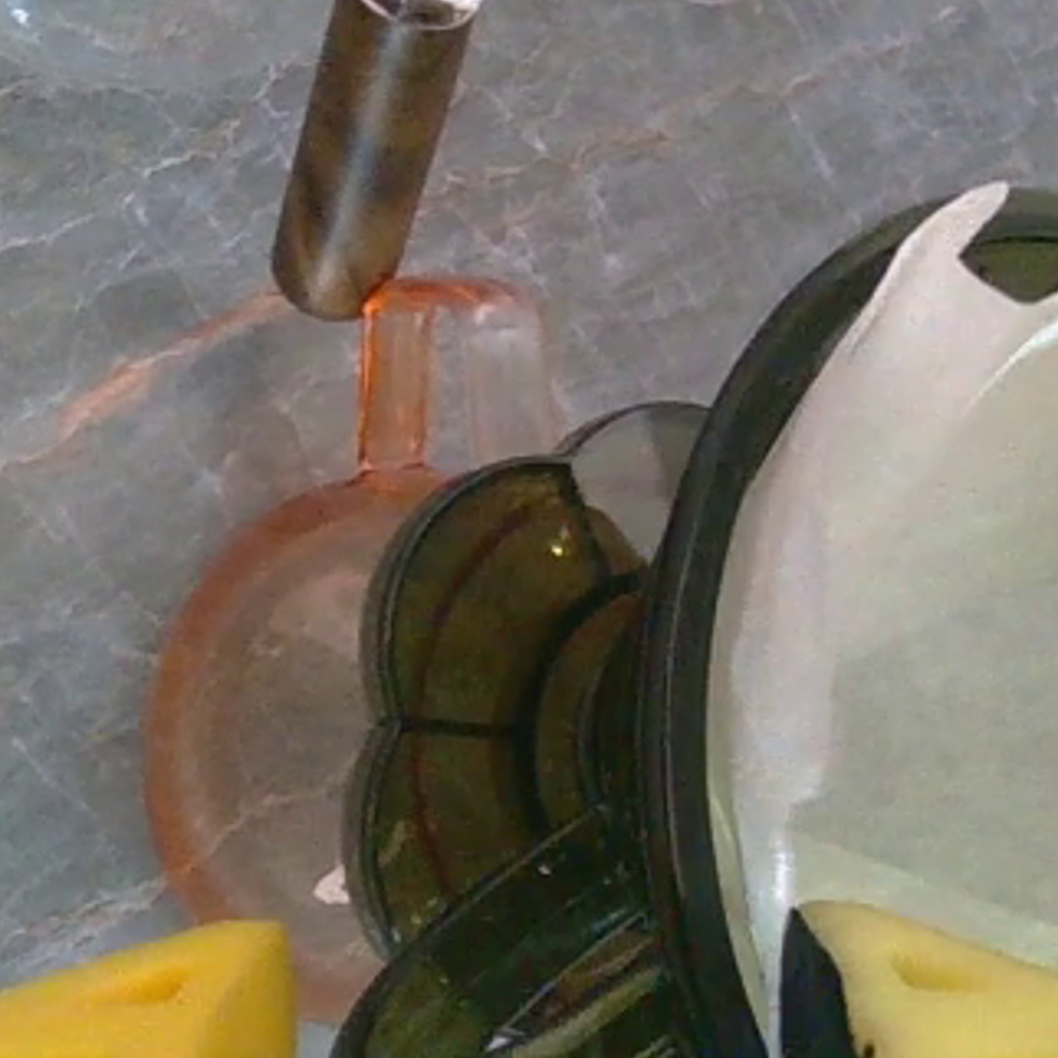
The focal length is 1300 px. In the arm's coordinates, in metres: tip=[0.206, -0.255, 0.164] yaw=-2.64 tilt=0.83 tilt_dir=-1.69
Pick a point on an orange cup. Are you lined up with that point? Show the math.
Orange cup: at (254, 727)
Where the gripper would land, going straight down: (396, 942)
Offset right in the image ≈ 0.031 m, ignoring height (the point only appears left of the landing spot because of the viewpoint)
Offset up in the image ≈ 0.022 m
Image right, in the arm's axes = (cos(yaw), sin(yaw)) = (cos(-2.64), sin(-2.64)) = (-0.877, -0.481)
Image up, in the arm's axes = (-sin(yaw), cos(yaw)) = (0.481, -0.877)
Move = offset right × image right + offset up × image up = 0.031 × (-0.877, -0.481) + 0.022 × (0.481, -0.877) = (-0.017, -0.034) m
Goal = tip + move = (0.206, -0.255) + (-0.017, -0.034) = (0.189, -0.289) m
Length of the move = √((-0.017)² + (-0.034)²) = 0.038 m
Lined up (within 0.02 m)? 0.038 ≥ 0.02, so no
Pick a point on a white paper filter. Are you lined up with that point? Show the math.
White paper filter: at (1026, 662)
Where the gripper would land, going straight down: (396, 942)
Offset right in the image ≈ 0.046 m
Offset up in the image ≈ 0.023 m
Image right, in the arm's axes = (cos(yaw), sin(yaw)) = (cos(-2.64), sin(-2.64)) = (-0.877, -0.481)
Image up, in the arm's axes = (-sin(yaw), cos(yaw)) = (0.481, -0.877)
Move = offset right × image right + offset up × image up = 0.046 × (-0.877, -0.481) + 0.023 × (0.481, -0.877) = (-0.029, -0.042) m
Goal = tip + move = (0.206, -0.255) + (-0.029, -0.042) = (0.177, -0.297) m
Length of the move = √((-0.029)² + (-0.042)²) = 0.051 m
Lined up (within 0.02 m)? 0.051 ≥ 0.02, so no
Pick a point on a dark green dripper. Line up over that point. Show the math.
Dark green dripper: at (501, 694)
Where the gripper would land, going straight down: (396, 942)
Offset right in the image ≈ 0.034 m
Offset up in the image ≈ 0.024 m
Image right, in the arm's axes = (cos(yaw), sin(yaw)) = (cos(-2.64), sin(-2.64)) = (-0.877, -0.481)
Image up, in the arm's axes = (-sin(yaw), cos(yaw)) = (0.481, -0.877)
Move = offset right × image right + offset up × image up = 0.034 × (-0.877, -0.481) + 0.024 × (0.481, -0.877) = (-0.018, -0.037) m
Goal = tip + move = (0.206, -0.255) + (-0.018, -0.037) = (0.188, -0.292) m
Length of the move = √((-0.018)² + (-0.037)²) = 0.041 m
Already lined up (within 0.02 m)? 0.041 ≥ 0.02, so no
